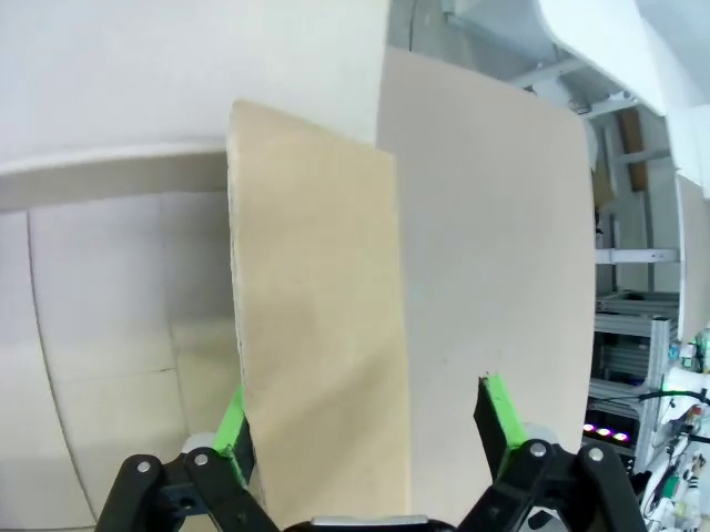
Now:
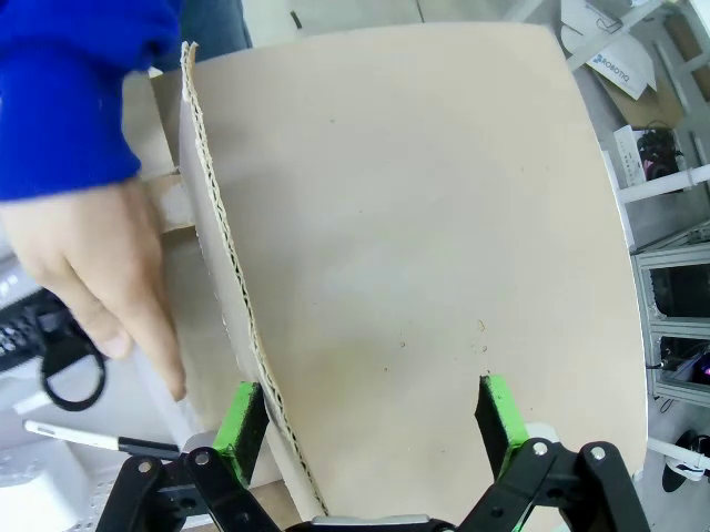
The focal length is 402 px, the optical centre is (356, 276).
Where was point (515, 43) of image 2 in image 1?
[560, 123]
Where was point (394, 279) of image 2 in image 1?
[452, 301]
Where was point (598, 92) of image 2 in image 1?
hidden
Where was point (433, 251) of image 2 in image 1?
[482, 282]
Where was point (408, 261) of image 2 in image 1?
[465, 287]
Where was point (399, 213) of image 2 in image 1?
[467, 243]
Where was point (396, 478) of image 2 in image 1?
[414, 480]
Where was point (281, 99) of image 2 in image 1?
[397, 104]
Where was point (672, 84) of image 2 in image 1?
[607, 169]
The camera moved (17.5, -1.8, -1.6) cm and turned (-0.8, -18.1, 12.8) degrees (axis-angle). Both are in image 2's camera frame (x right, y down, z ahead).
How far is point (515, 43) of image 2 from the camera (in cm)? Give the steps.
Match in image 1: (560, 123)
Lens distortion: too large to triangulate
Depth by eye: about 38.6 cm
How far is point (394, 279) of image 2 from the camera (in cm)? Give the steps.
Match in image 1: (452, 301)
Lens distortion: small
Corrected for the turn = (452, 301) rotated by (0.8, 18.1, -12.8) degrees = (605, 258)
Parallax in x = 605 - 394 = 211 px
Pixels from centre = 605 - 356 = 249 px
Depth = (focal length * move right - pixels from centre * move ahead) / parallax = (402 * 17.5 - 249 * (-1.6)) / 211 = (7035 - (-398.4)) / 211 = 7433.4 / 211 = 35.2 cm
